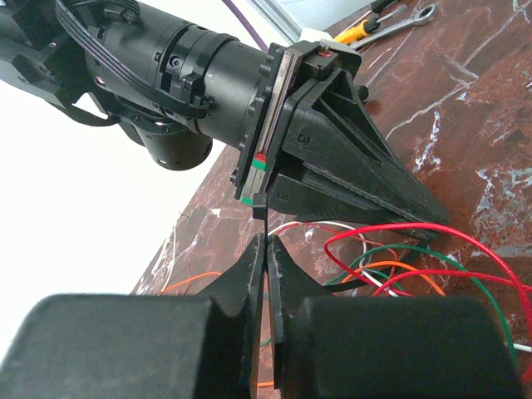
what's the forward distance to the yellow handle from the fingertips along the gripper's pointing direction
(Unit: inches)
around 13.4 in
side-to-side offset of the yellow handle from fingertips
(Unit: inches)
right by 4.7 in
